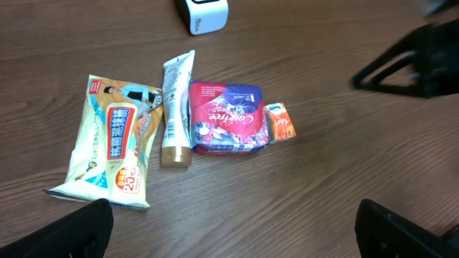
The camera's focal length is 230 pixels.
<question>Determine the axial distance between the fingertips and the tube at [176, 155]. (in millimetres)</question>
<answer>232 millimetres.</answer>
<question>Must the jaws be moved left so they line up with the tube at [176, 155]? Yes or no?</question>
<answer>Yes.</answer>
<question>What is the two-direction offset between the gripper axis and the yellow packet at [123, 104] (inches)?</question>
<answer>6.7 inches left / 2.1 inches down.</answer>
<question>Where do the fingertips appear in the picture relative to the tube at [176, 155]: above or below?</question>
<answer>Below.</answer>
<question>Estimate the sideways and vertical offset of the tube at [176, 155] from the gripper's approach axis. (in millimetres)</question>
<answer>83 millimetres left / 120 millimetres down.</answer>
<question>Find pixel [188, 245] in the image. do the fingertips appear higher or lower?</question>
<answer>Higher.</answer>
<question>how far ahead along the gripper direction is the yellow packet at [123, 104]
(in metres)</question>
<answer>0.278 metres.</answer>
